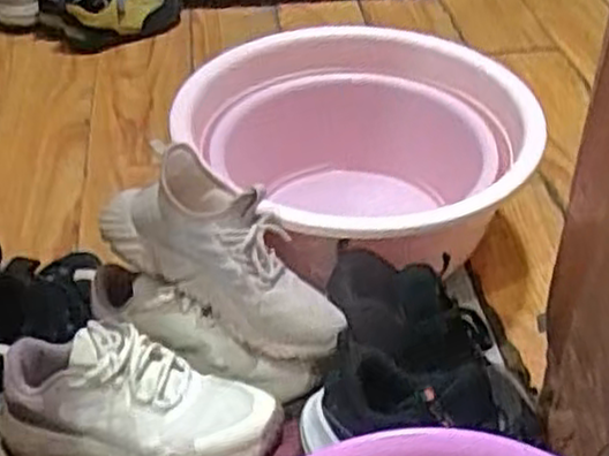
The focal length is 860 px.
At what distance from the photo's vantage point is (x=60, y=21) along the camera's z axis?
4.424 ft

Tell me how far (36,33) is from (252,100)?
525mm

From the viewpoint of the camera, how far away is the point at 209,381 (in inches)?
29.45

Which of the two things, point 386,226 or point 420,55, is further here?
point 420,55

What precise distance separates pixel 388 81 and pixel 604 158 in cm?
47.7

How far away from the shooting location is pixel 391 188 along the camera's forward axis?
3.551 ft

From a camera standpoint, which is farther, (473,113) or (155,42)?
(155,42)

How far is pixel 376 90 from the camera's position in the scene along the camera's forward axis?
3.425 feet

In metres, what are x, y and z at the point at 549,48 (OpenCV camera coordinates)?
(0.400, -0.293, 1.412)

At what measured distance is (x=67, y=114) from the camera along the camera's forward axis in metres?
1.212

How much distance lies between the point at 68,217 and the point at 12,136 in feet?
0.667

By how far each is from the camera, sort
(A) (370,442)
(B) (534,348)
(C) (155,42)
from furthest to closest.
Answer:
(C) (155,42) > (B) (534,348) > (A) (370,442)

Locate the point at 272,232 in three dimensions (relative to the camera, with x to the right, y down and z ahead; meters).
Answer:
(-0.028, 0.004, 0.778)

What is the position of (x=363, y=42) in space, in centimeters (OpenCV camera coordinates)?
(7.2, -22.5, 105.3)

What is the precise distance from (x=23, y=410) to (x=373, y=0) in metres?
0.990

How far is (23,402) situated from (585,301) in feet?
1.523

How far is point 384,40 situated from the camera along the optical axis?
3.433 ft

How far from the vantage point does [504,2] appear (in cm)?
148.1

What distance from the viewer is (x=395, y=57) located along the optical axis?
1049 millimetres

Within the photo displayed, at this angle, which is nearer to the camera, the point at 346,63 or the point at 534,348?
the point at 534,348

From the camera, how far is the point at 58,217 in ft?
3.484

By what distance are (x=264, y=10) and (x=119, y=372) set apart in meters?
0.885

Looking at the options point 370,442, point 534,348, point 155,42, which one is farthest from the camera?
point 155,42
